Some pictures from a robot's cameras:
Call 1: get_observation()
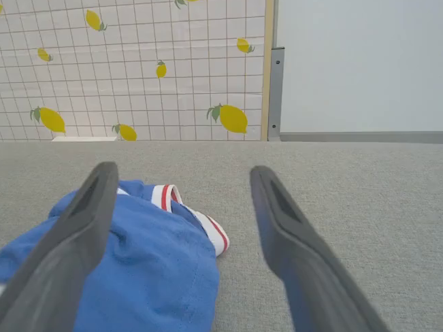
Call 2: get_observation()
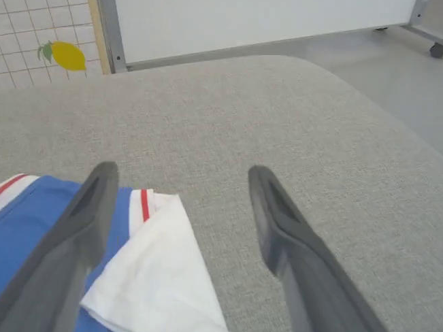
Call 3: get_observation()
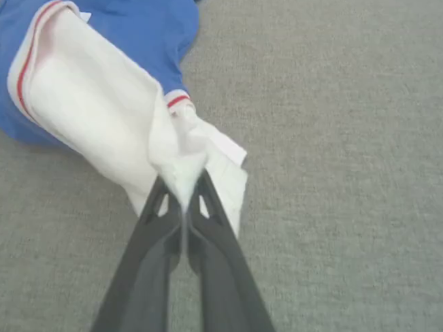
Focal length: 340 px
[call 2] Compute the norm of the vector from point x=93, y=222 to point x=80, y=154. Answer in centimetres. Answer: Going straight from point x=93, y=222 to point x=80, y=154 covers 22.9 cm.
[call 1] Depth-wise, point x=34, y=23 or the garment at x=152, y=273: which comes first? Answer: Looking at point x=34, y=23 and the garment at x=152, y=273, the camera sits closer to the garment at x=152, y=273.
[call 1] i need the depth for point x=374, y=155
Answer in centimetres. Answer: Seen from the camera, point x=374, y=155 lies at a depth of 45.5 cm.
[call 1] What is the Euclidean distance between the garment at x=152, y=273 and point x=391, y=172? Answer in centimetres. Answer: The distance from the garment at x=152, y=273 to point x=391, y=172 is 32.3 cm.
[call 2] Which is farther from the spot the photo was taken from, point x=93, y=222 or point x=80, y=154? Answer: Seen from the camera, of point x=93, y=222 and point x=80, y=154 the further one is point x=80, y=154.
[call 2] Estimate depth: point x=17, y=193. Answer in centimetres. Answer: Along the camera's viewing axis, point x=17, y=193 is 24.0 cm out.
